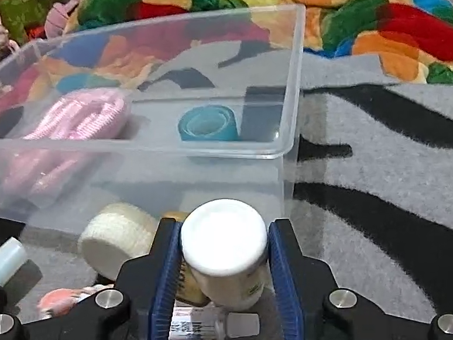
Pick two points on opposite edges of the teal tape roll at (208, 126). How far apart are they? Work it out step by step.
Physical size ~ 4.0 cm
Opposite edges: (178, 123), (236, 123)
Size in pixels = 236 - 178 = 58 px
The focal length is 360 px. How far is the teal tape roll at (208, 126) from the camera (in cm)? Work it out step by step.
Depth = focal length * physical size / size in pixels = 360 * 4.0 / 58 = 24.8 cm
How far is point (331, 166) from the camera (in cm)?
20.8
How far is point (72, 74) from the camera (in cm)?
31.4
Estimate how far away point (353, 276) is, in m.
0.15
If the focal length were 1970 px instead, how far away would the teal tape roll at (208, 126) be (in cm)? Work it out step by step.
Depth = focal length * physical size / size in pixels = 1970 * 4.0 / 58 = 135.9 cm
